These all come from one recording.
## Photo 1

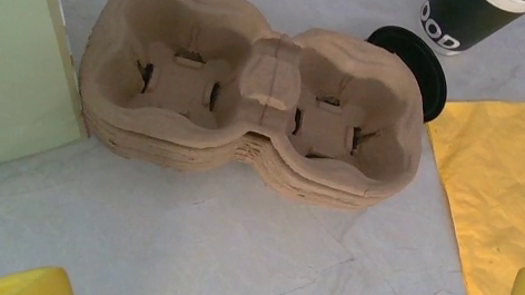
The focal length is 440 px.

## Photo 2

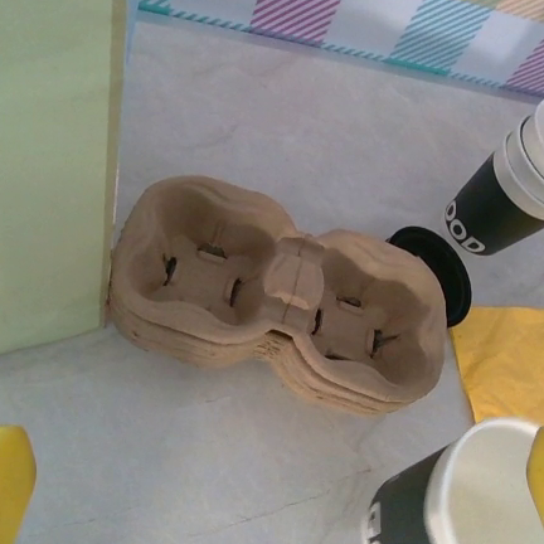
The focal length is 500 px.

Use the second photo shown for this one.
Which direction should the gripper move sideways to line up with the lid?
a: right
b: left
a
